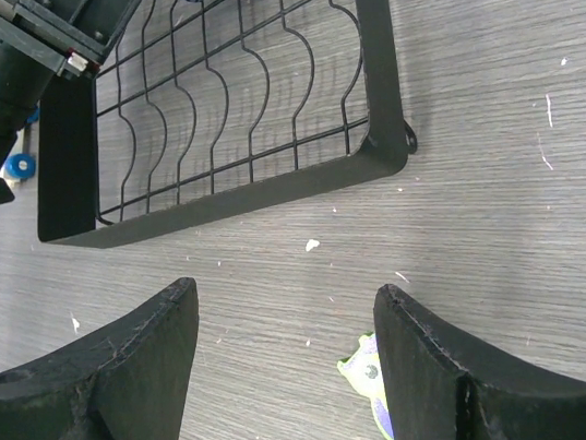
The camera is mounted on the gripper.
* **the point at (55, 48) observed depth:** 10.0in.
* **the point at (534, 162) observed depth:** 9.3in.
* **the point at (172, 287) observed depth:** 5.3in.
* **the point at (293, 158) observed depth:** 12.6in.
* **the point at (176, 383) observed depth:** 4.7in.
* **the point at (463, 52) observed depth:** 10.4in.
